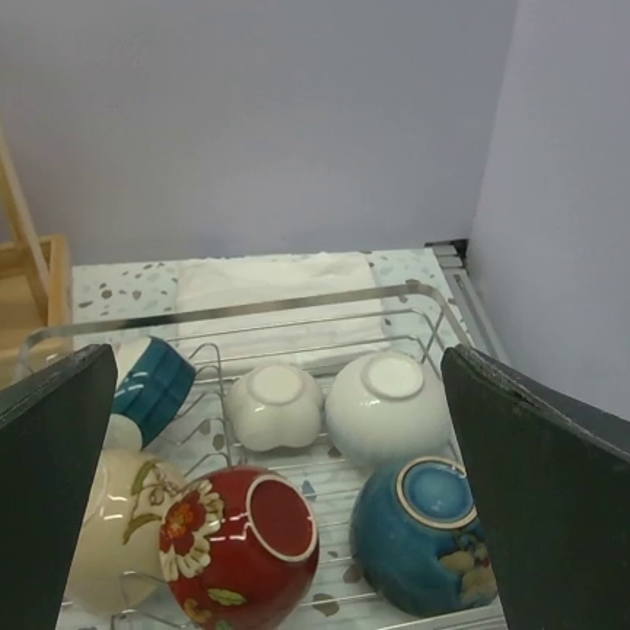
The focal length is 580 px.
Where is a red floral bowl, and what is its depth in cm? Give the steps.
Position in the image: (238, 534)
Edges: (161, 548), (318, 548)
Span in the image = 318 - 161 = 157 px
Actual span: about 10.3 cm
Depth = focal length * actual span / span in the image = 580 * 10.3 / 157 = 38.1 cm
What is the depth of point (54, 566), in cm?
11.3
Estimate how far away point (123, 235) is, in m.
0.812
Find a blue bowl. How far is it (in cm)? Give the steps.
Position in the image: (155, 385)
Edges: (118, 413), (175, 351)
Span in the image = sqrt((175 - 118)^2 + (413 - 351)^2) = 84 px
Actual span: about 7.0 cm
Depth = focal length * actual span / span in the image = 580 * 7.0 / 84 = 48.3 cm
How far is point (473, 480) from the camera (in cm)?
12.7
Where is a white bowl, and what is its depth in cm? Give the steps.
Position in the image: (274, 403)
Edges: (226, 412), (322, 401)
Span in the image = sqrt((322 - 226)^2 + (412 - 401)^2) = 97 px
Actual span: about 8.9 cm
Depth = focal length * actual span / span in the image = 580 * 8.9 / 97 = 53.2 cm
